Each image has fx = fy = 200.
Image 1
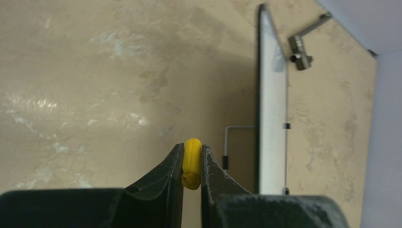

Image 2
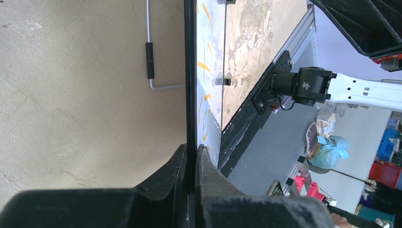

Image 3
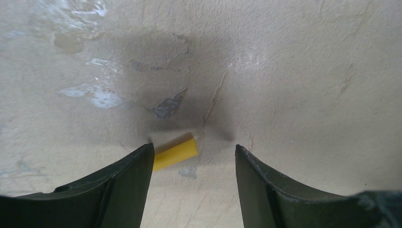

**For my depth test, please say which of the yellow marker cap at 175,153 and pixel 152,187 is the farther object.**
pixel 152,187

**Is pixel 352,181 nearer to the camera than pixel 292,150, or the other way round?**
pixel 292,150

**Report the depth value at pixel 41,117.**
12.8 centimetres

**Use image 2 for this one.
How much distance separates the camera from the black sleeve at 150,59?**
30.6 centimetres

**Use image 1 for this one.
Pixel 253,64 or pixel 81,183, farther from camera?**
pixel 253,64

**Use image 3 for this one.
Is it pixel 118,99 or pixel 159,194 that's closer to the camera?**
pixel 118,99

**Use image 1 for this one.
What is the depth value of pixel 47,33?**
25.8 centimetres

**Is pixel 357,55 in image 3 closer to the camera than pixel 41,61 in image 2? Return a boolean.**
true

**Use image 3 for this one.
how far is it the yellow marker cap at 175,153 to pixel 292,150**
10.0 centimetres

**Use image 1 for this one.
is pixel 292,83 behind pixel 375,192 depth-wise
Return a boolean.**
false

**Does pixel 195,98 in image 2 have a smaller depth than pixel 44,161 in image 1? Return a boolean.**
true

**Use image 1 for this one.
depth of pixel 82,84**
27.7 centimetres

